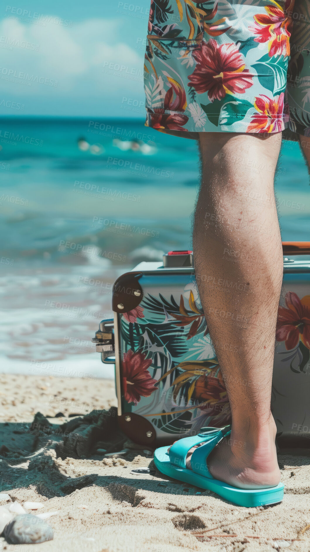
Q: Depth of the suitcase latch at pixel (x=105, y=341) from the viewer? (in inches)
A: Approximately 44.7in
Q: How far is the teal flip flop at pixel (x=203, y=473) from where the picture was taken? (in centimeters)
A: Approximately 89.6cm
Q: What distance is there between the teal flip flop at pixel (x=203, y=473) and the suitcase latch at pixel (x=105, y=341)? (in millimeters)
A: Approximately 320mm
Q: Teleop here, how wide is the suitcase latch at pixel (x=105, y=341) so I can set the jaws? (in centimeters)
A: Approximately 3.6cm
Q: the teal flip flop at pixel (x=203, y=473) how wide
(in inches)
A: Approximately 3.6in
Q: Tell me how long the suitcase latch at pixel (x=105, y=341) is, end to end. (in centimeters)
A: Approximately 7.4cm
